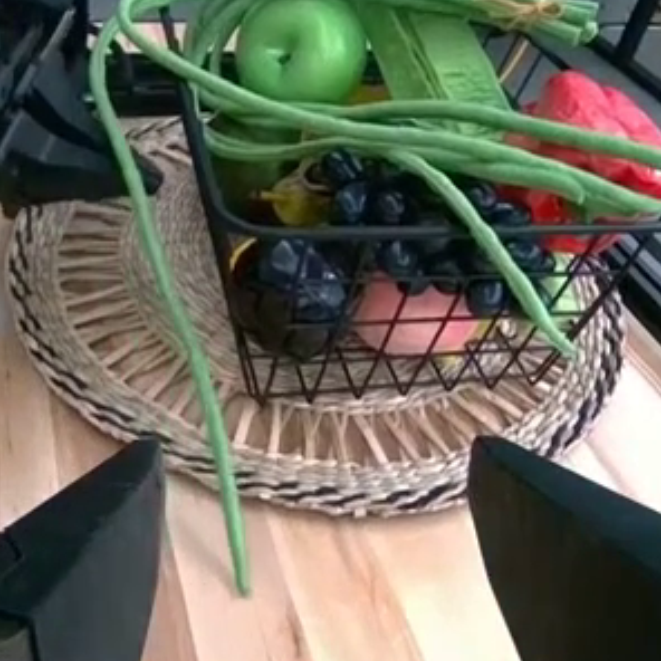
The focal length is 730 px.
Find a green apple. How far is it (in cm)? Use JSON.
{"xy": [302, 32], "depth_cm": 41.5}
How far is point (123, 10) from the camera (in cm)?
35.6
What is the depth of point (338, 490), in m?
0.34
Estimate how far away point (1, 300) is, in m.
0.41
